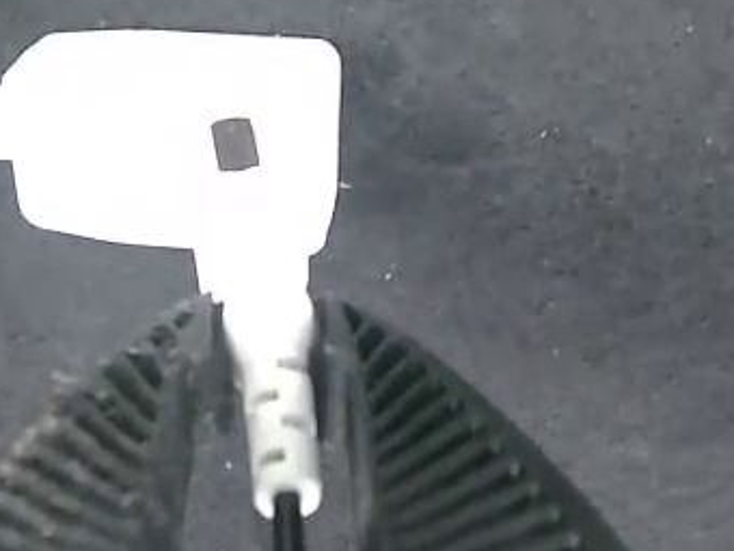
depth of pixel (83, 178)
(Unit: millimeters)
154 millimeters
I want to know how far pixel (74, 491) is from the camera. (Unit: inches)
3.8 inches
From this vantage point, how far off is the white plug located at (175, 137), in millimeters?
144 millimeters
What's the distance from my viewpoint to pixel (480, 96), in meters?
0.158 meters
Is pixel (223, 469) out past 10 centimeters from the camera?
Yes
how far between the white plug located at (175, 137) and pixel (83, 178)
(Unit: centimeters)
2.0 centimeters
